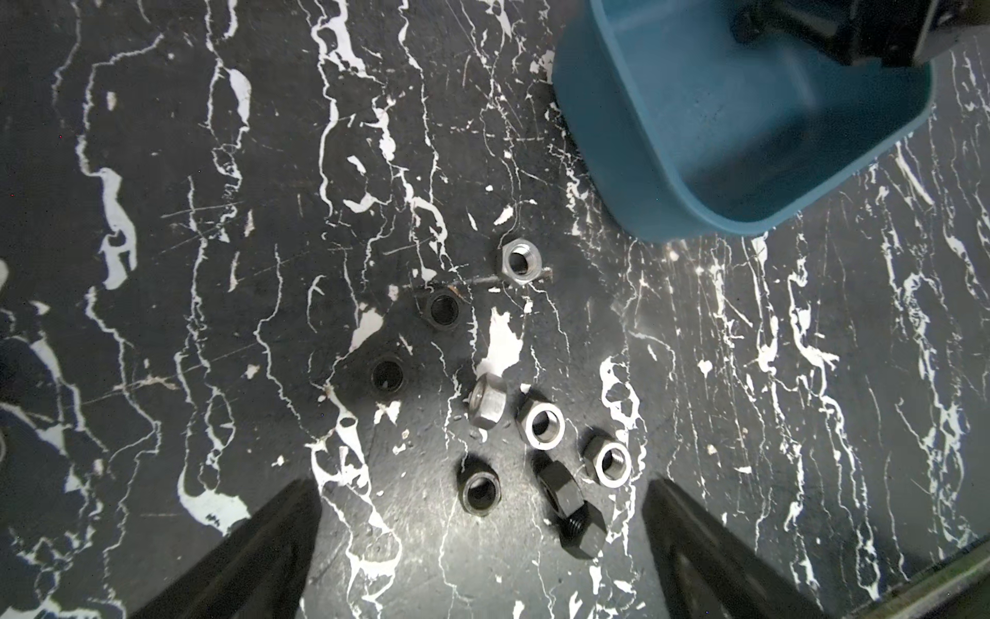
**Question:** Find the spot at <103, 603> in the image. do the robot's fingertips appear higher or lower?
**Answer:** higher

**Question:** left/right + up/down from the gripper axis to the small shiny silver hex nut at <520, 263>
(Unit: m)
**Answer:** 0.021 m right, 0.015 m up

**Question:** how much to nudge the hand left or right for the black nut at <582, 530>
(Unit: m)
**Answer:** 0.050 m right

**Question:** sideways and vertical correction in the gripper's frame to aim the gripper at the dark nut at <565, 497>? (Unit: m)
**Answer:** 0.041 m right, 0.074 m down

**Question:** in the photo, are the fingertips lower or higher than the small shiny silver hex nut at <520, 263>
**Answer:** lower

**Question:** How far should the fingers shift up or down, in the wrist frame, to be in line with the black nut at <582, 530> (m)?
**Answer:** 0.089 m down

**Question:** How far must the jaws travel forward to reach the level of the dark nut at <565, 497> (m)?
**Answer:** 0.052 m

